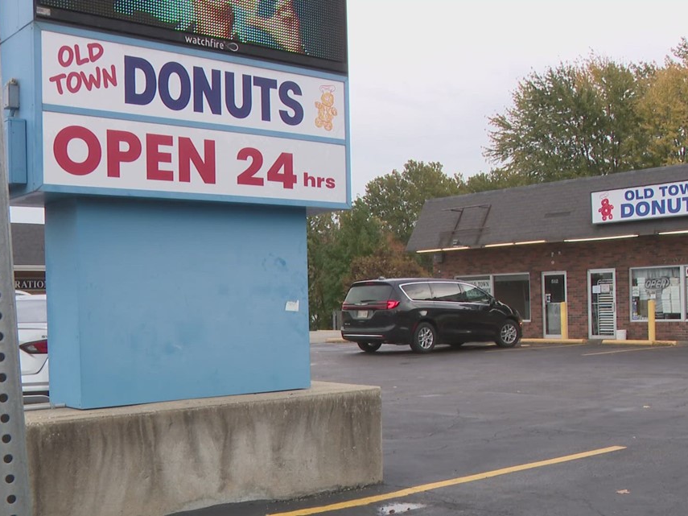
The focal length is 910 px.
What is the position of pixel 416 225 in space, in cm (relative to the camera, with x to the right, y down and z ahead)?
(252, -112, 3142)

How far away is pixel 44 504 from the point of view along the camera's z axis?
5.10 m

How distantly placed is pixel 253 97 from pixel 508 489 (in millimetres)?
3292

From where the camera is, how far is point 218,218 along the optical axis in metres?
6.28

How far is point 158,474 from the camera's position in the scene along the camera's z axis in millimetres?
5613

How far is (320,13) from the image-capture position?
6685 millimetres

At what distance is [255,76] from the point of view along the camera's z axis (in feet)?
20.8

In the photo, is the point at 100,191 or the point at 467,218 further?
the point at 467,218

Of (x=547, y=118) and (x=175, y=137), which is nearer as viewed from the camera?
(x=175, y=137)

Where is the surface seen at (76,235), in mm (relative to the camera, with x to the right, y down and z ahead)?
(-1653, -139, 5629)

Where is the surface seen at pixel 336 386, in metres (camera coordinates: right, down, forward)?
(-0.05, 0.97, 6.82)

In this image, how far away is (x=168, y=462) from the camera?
5.67 metres

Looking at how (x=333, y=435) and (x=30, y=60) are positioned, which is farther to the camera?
(x=333, y=435)

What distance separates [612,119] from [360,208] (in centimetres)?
2152

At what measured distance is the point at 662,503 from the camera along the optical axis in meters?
5.83

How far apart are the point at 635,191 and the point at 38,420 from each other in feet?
69.9

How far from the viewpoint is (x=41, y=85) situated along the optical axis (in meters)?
5.38

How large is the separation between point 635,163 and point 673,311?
3063 cm

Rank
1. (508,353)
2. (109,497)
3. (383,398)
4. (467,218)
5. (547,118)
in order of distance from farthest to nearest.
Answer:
(547,118) > (467,218) > (508,353) > (383,398) > (109,497)

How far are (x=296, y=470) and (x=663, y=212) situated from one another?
19513mm

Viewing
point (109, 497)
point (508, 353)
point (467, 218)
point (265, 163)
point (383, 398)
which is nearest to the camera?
point (109, 497)

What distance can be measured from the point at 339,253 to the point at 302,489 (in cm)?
6145

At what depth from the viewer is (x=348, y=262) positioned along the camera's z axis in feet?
220
